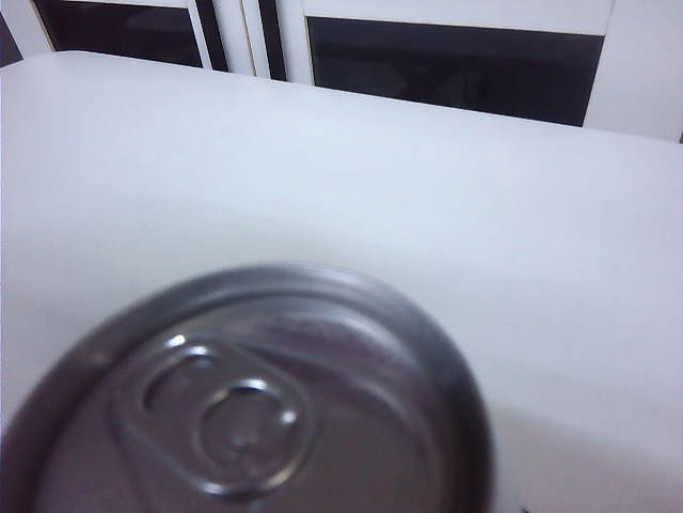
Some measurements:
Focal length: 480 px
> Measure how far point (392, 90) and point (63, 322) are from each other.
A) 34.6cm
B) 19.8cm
A)
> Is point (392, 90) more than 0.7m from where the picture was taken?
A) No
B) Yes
A)
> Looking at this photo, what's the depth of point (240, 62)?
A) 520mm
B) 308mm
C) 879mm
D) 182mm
A)
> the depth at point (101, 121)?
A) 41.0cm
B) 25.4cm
A)
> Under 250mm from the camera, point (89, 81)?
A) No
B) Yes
A)
